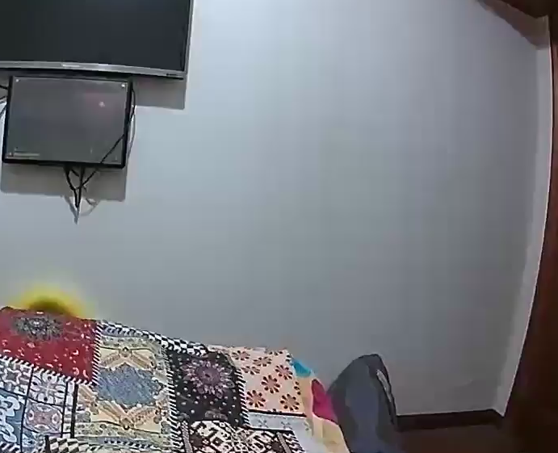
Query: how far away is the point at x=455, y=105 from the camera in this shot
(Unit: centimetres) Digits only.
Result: 200.0
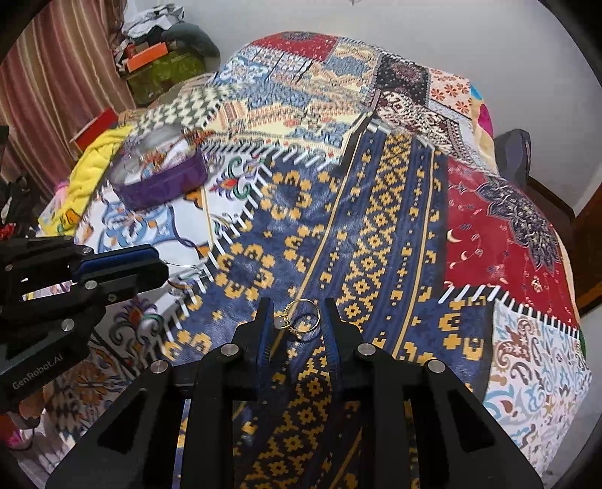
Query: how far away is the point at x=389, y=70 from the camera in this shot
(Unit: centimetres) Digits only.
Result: 42.6
